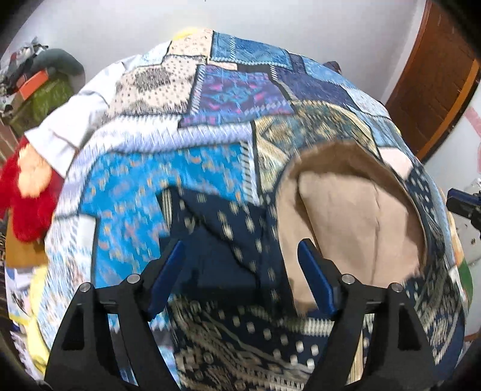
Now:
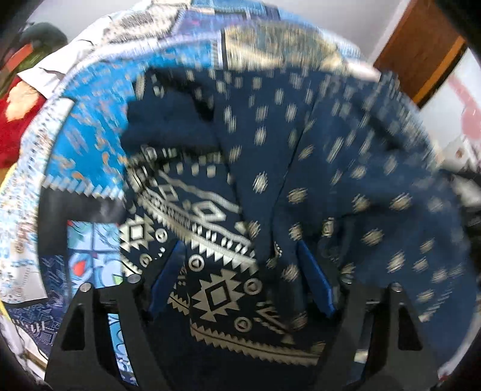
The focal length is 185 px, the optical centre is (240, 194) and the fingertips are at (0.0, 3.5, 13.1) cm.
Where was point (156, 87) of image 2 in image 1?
[186, 219]
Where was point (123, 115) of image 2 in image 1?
[154, 242]
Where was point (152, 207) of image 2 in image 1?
[199, 338]
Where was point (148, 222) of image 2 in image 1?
[198, 352]
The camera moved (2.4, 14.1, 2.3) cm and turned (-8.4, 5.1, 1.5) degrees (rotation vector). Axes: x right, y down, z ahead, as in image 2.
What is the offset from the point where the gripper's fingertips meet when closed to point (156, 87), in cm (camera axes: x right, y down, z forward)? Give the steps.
In image 1: (186, 219)
Lens distortion: too large to triangulate
Estimated depth ≈ 19.6 cm
Right of the camera ≈ -11.1 cm
Down from the camera ≈ -14.0 cm
Offset = (right, down, depth) - fingertips = (-11.1, -14.0, 19.6) - (0.0, 3.5, 13.1) = (-11.1, -17.5, 6.5) cm
Would closing now pinch that exact spot? no
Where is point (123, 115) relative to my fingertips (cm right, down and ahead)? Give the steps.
In image 1: (154, 242)
Lens distortion: too large to triangulate
Estimated depth ≈ 19.1 cm
Right of the camera ≈ -15.4 cm
Down from the camera ≈ -10.4 cm
Offset = (right, down, depth) - fingertips = (-15.4, -10.4, 19.1) - (0.0, 3.5, 13.1) = (-15.4, -13.9, 6.0) cm
Would closing now pinch that exact spot? no
